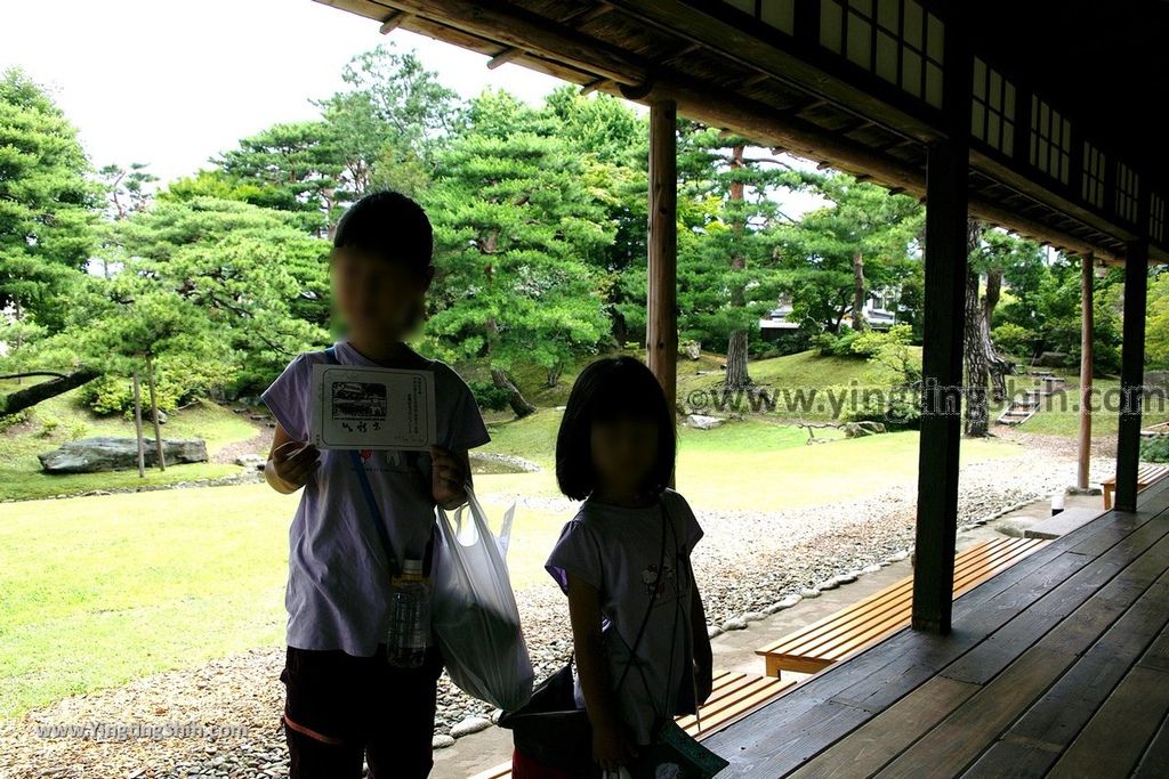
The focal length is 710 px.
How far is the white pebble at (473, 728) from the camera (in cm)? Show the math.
Edges: (448, 733), (490, 720)
Real size ≈ 18.4 cm
Size in the image = √((490 − 448)² + (733 − 720)²) = 44 px
Depth = focal length × real size / size in the image = 710 × 18.4 / 44 = 296.9 cm
